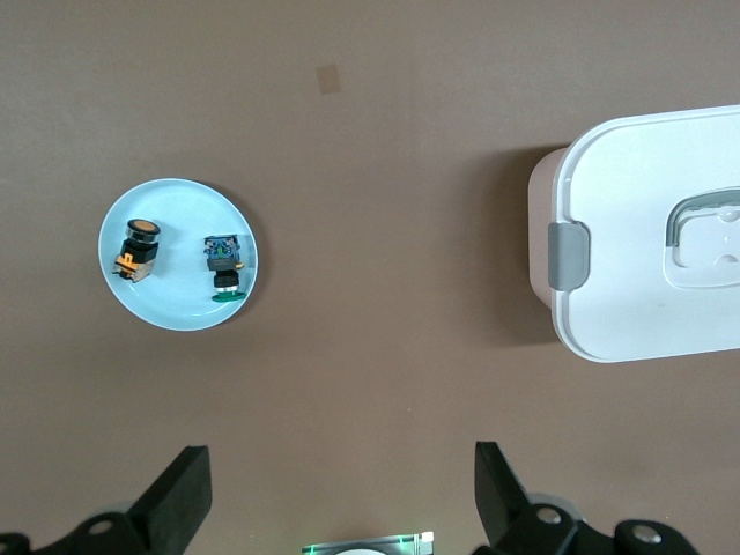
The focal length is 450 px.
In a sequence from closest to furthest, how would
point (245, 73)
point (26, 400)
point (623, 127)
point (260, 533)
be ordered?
1. point (623, 127)
2. point (245, 73)
3. point (26, 400)
4. point (260, 533)

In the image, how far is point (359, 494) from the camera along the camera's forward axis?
0.646 m

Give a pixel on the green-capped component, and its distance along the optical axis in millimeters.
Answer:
(224, 264), 523 millimeters

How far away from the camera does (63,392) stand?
582 mm

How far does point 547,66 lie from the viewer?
516mm

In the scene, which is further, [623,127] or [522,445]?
[522,445]

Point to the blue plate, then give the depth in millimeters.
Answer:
(174,301), 556 millimeters

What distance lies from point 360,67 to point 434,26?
94 millimetres

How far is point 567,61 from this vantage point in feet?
1.693

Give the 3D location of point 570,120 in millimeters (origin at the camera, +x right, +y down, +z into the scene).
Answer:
(235, -193, 532)

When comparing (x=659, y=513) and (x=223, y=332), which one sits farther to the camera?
(x=659, y=513)

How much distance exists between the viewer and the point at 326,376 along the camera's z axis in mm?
597

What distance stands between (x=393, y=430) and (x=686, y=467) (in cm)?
44.9

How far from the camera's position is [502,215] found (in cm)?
55.7

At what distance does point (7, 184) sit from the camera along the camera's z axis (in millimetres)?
515

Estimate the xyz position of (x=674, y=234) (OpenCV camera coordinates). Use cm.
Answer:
(28.2, -4.5, 41.6)

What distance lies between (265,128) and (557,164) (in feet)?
1.051

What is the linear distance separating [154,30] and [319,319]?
1.234 ft

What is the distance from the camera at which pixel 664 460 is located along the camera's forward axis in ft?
2.171
